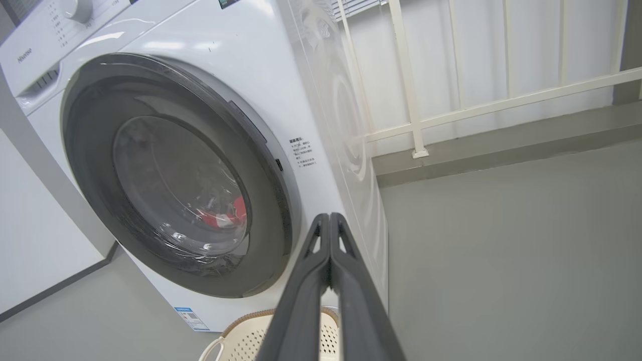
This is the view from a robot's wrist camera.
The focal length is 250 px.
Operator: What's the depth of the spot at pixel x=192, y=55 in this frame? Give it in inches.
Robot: 13.5 inches
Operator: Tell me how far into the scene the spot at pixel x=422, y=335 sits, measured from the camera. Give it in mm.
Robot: 572 millimeters
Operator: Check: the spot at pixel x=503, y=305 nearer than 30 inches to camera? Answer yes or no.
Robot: yes
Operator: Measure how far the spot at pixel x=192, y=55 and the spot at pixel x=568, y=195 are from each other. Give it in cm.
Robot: 111.8 centimeters
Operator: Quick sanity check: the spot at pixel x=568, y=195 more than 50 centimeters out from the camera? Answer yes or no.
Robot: yes
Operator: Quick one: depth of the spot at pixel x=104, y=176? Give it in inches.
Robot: 19.5 inches
